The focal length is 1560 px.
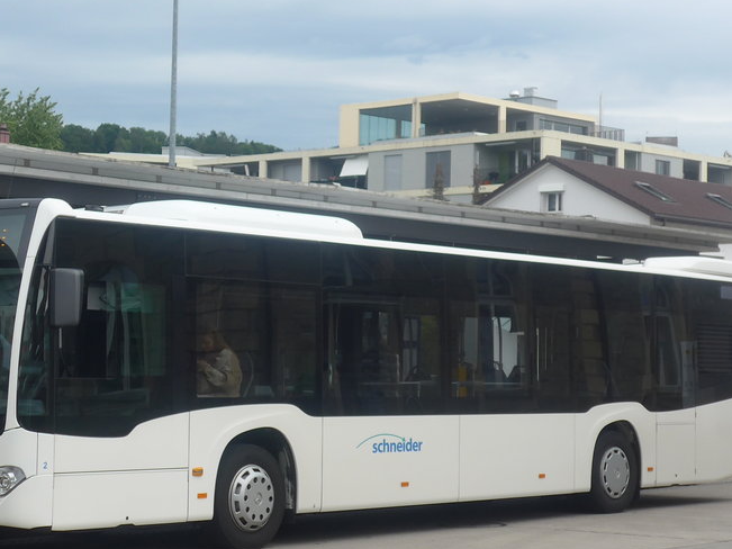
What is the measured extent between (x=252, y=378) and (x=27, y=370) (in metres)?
2.41

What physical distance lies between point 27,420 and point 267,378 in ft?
8.66

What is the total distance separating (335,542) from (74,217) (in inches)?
172

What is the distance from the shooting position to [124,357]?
12.7 m

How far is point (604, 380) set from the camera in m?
17.9

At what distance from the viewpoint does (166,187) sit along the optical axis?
836 inches

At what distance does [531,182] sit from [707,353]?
60114mm

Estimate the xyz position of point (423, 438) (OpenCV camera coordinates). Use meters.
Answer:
(0.57, 1.62, 15.51)

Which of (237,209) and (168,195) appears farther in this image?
(168,195)

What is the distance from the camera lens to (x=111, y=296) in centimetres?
1263

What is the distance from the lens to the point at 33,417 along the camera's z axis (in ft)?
39.3

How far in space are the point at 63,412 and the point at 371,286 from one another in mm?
3923

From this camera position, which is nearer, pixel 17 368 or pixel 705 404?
pixel 17 368

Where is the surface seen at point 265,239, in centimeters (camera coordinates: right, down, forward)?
(-91, -32, 1417)

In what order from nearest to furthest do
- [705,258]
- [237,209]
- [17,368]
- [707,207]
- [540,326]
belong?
[17,368], [237,209], [540,326], [705,258], [707,207]

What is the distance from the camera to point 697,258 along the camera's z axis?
1997 centimetres

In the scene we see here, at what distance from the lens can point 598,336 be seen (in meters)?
17.9

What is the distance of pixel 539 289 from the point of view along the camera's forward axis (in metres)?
17.1

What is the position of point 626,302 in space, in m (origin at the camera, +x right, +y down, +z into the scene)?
(3.04, 0.32, 18.38)

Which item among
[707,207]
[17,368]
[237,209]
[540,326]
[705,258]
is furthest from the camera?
[707,207]

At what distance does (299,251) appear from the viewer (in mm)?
14470

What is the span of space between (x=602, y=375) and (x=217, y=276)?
5981 mm
